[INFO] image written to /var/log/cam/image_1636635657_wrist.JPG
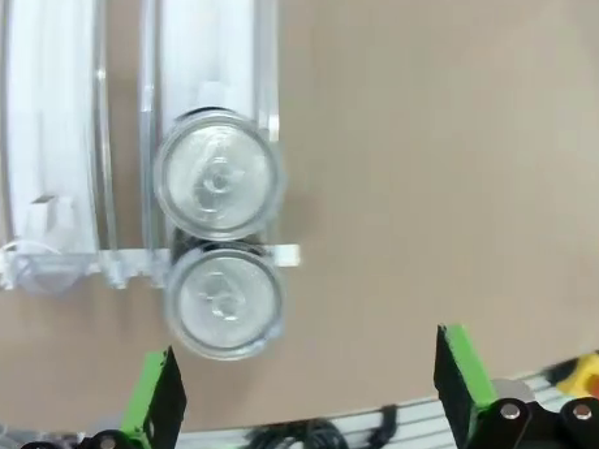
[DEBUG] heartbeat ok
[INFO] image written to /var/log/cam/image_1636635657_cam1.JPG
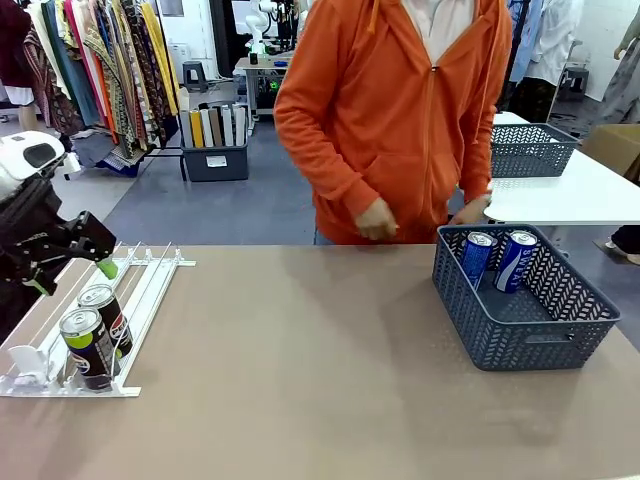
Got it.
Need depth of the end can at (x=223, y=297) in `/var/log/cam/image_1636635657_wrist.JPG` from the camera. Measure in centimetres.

20.8

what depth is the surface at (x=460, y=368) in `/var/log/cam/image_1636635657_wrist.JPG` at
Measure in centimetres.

11.5

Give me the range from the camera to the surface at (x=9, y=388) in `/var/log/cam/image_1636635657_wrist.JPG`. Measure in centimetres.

33.6

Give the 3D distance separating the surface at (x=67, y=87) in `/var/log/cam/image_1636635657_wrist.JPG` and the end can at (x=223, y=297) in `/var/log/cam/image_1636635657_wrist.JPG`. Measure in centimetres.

20.4

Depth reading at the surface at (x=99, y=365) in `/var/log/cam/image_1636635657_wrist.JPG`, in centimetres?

34.9

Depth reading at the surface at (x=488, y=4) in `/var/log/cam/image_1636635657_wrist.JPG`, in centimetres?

35.7

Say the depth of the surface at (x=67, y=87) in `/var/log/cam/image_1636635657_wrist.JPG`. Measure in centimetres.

29.7

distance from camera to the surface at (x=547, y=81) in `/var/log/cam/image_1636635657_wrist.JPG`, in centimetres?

38.6

